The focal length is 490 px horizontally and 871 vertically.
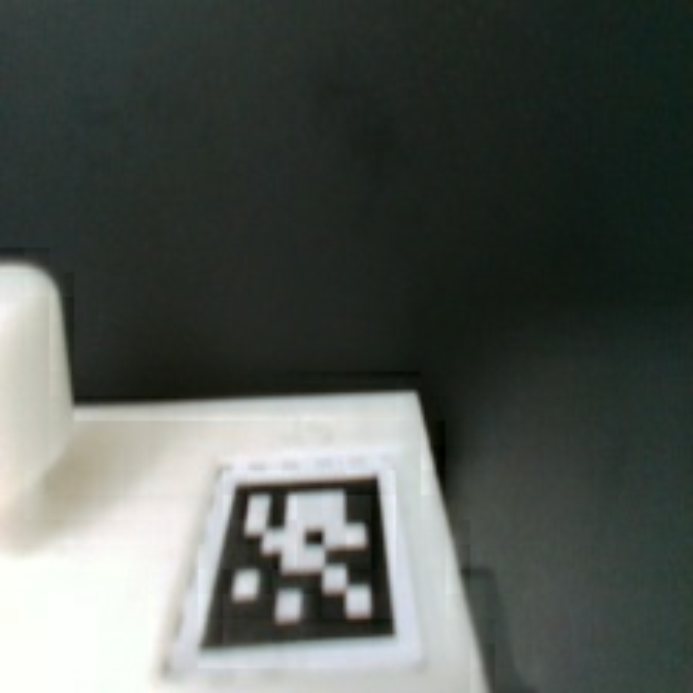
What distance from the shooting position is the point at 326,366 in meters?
0.089

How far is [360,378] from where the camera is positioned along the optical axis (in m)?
0.090

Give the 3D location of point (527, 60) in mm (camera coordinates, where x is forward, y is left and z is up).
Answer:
(81, -29, 26)

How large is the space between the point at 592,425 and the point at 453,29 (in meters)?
0.049

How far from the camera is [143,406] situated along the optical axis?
89 mm

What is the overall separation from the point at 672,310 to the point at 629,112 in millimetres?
23

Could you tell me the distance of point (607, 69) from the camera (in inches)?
3.22

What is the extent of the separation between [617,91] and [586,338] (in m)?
0.025

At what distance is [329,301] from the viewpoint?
0.087m

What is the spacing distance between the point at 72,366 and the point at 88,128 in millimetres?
24

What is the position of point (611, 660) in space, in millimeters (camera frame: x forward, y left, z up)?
(102, -54, -37)

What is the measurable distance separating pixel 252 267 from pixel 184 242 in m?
0.012

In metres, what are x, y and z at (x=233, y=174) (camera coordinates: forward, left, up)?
(0.083, 0.020, 0.016)

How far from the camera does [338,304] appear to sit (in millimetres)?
87

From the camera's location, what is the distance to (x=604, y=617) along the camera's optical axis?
0.328 ft

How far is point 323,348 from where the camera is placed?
8.8cm

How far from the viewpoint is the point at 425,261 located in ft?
0.283
